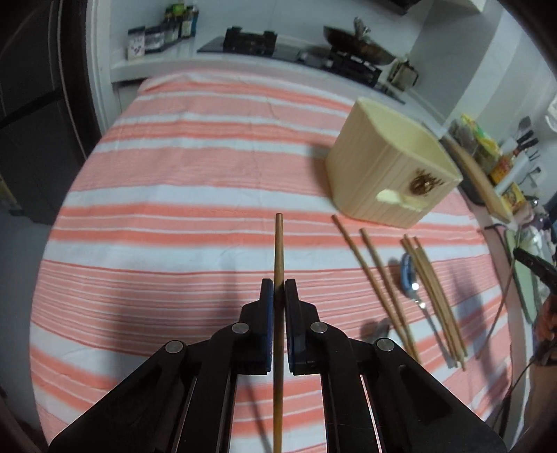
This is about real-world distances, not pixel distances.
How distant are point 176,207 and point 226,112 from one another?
0.763 feet

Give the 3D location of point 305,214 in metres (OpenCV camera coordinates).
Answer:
(0.036, -0.020, 0.262)

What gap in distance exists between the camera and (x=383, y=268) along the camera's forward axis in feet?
0.79

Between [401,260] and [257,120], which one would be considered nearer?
[401,260]

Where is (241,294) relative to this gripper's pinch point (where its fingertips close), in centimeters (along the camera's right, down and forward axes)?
(-3.3, 2.5, 6.3)

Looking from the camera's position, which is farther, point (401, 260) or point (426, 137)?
point (426, 137)

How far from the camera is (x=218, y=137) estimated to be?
0.31 metres

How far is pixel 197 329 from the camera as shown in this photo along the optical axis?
166mm

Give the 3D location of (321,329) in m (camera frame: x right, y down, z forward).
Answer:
(0.017, 0.036, 0.072)

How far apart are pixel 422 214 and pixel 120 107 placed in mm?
800

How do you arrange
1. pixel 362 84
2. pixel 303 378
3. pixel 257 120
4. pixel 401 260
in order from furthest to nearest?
pixel 362 84 → pixel 257 120 → pixel 401 260 → pixel 303 378

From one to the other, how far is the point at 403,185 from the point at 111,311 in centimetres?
33.9

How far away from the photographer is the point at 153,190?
0.23m

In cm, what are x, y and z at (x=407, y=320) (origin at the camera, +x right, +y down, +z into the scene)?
(16.3, 11.1, 21.5)

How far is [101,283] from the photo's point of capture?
158mm

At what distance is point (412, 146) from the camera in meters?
0.29

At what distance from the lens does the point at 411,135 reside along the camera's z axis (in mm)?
277

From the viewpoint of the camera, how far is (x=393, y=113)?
0.833 ft

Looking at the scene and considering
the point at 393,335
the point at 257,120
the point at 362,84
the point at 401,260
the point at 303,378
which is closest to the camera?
the point at 303,378

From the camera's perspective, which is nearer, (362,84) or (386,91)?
(362,84)

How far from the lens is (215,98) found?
376 millimetres

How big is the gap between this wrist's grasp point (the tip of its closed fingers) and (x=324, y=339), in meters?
0.07

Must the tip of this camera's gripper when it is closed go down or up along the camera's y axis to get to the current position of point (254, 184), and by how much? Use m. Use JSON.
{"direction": "up", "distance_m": 0.093}

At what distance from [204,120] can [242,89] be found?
0.573ft

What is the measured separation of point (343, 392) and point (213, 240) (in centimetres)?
19.3

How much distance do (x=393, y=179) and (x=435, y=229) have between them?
20.4 cm

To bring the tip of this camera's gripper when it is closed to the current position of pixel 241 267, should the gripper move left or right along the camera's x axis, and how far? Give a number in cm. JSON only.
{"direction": "left", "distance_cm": 3.5}
